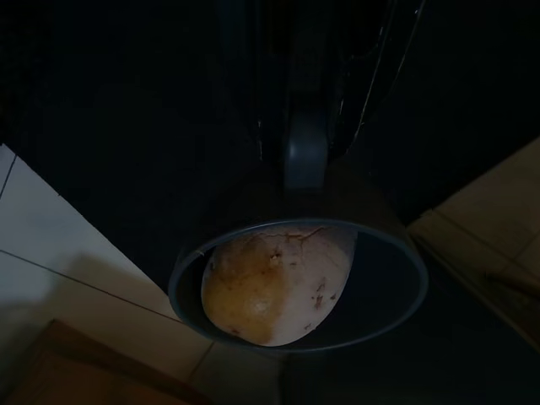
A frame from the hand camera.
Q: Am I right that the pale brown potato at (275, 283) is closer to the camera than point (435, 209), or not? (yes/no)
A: Yes.
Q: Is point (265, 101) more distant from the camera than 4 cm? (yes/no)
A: Yes.
